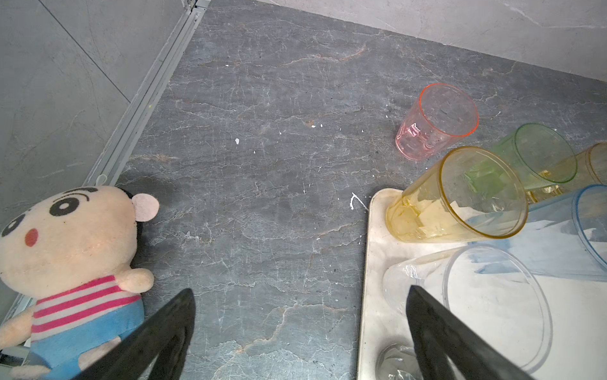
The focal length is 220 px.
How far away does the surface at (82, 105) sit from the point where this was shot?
12.6 inches
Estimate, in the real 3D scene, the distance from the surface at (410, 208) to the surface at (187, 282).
11.3 inches
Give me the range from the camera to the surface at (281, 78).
15.5 inches
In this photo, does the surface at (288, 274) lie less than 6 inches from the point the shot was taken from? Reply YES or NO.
NO
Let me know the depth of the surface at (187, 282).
11.0 inches
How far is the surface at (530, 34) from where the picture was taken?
17.4 inches
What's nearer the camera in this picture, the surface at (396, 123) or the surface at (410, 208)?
the surface at (410, 208)
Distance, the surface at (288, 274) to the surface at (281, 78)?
12.4 inches
